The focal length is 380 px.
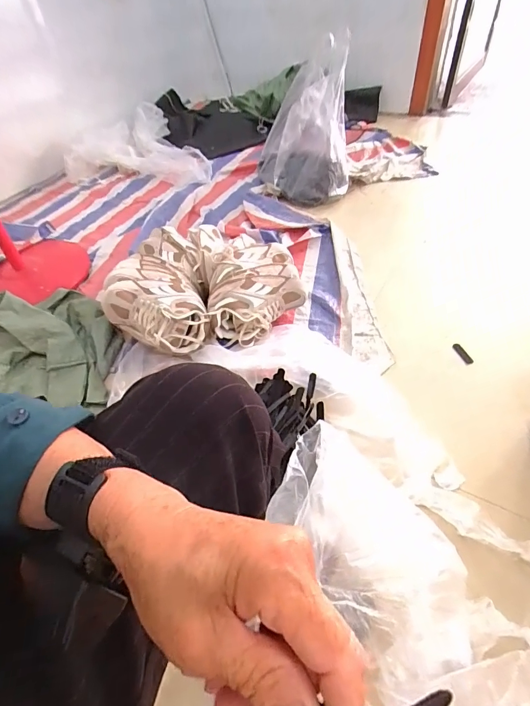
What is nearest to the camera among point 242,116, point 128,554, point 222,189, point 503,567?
point 128,554

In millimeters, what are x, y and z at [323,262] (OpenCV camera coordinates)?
(182, -282, 1186)

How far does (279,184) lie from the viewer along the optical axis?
144.6 centimetres

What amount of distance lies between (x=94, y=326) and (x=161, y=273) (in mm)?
239

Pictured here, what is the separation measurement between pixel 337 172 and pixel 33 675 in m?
1.48

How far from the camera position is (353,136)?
1.81 m

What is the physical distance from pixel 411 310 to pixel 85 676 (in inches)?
38.16

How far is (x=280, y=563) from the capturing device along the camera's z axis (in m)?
0.14

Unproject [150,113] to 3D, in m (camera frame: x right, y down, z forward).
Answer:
(-0.720, -1.504, 2.395)

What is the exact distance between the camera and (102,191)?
1.82 m

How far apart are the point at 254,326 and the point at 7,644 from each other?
0.74m

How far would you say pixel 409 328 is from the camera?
3.170 feet

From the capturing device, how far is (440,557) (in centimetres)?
52.9

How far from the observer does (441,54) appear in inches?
71.05

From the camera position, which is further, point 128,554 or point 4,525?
point 4,525

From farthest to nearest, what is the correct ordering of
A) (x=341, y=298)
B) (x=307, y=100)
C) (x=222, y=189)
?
(x=222, y=189) > (x=307, y=100) > (x=341, y=298)

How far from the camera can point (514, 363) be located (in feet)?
2.83

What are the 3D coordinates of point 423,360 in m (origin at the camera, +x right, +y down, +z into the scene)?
(0.372, 0.018, 0.894)

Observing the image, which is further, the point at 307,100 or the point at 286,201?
the point at 286,201

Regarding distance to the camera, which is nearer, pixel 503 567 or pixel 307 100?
pixel 503 567

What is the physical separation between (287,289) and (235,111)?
1697 mm

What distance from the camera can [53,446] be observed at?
0.781 ft

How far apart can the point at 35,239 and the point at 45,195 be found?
2.468 ft
